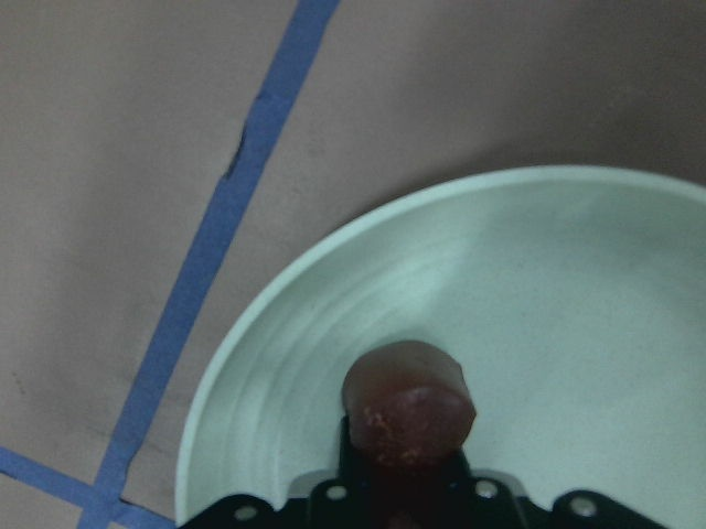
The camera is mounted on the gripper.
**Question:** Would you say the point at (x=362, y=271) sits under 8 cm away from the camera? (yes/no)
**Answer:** No

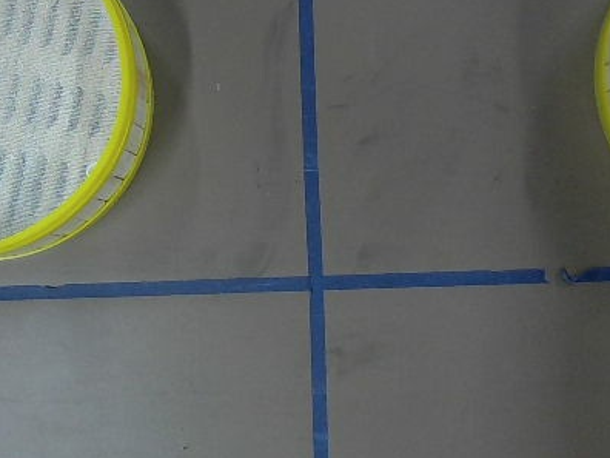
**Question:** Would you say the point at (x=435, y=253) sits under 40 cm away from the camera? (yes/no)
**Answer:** No

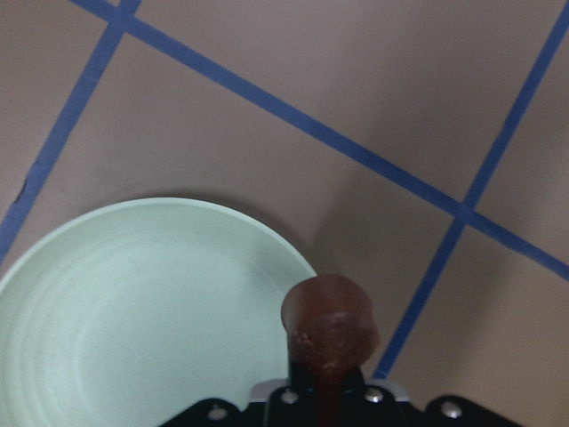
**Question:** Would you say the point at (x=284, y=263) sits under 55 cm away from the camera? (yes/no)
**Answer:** Yes

